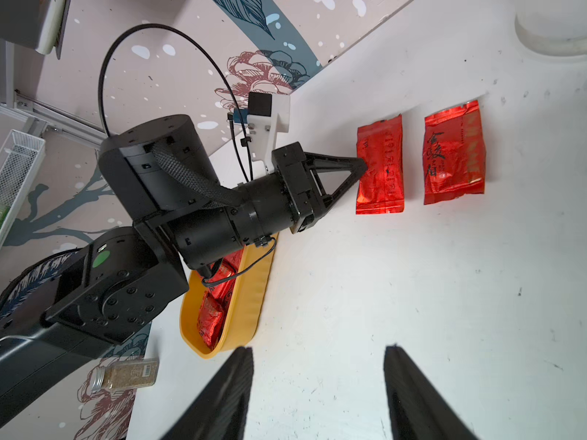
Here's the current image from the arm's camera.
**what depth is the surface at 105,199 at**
I'd say 30.5 inches.

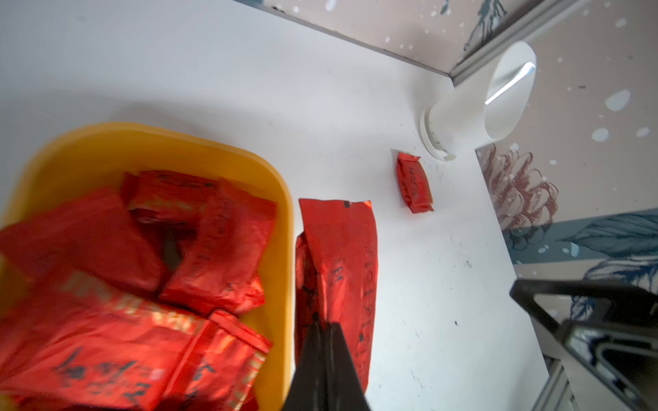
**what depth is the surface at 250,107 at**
I'd say 11.3 inches.

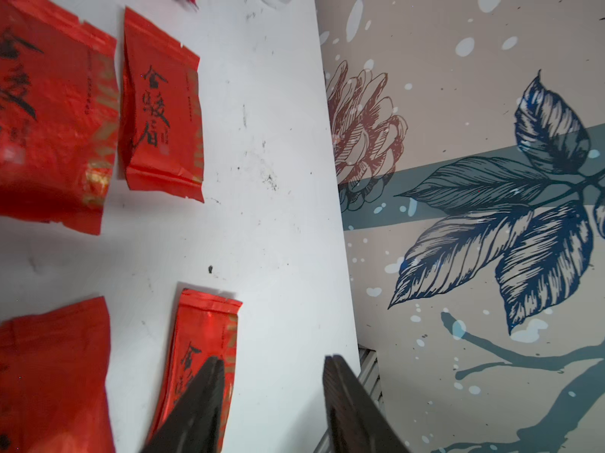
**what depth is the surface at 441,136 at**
I'd say 16.9 inches.

